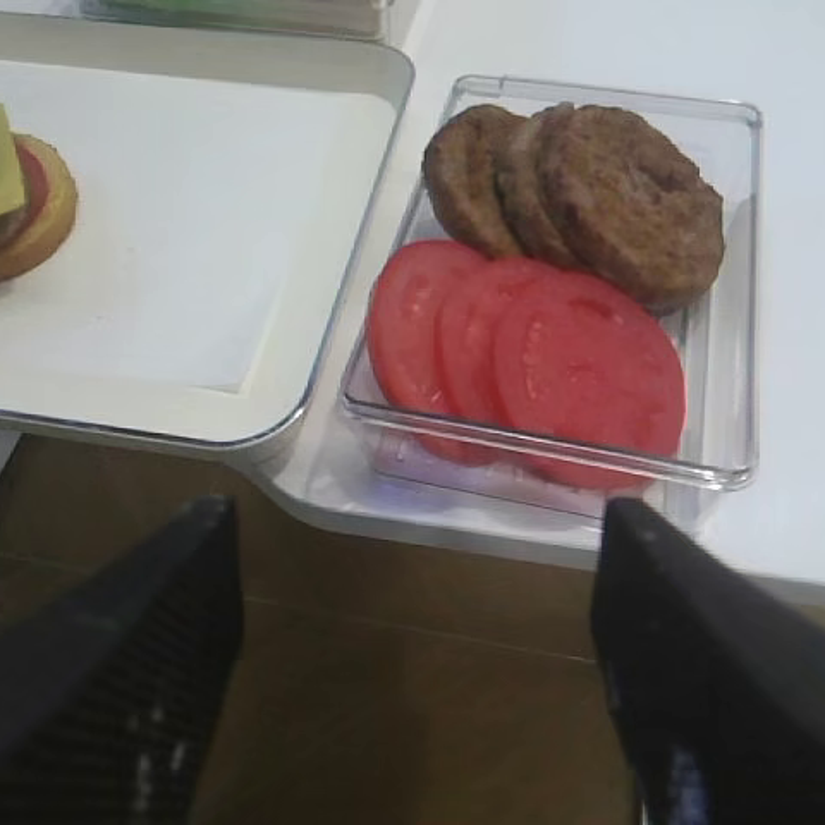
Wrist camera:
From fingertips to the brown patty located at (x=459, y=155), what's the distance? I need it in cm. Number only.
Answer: 24.2
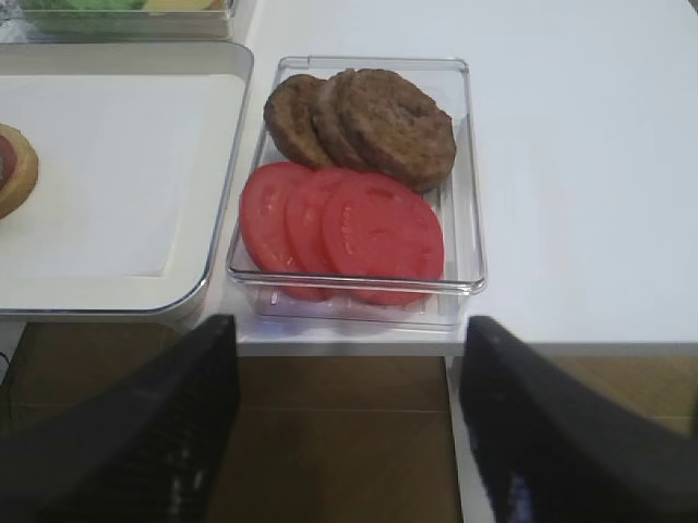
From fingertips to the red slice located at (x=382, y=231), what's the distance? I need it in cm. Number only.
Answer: 19.2
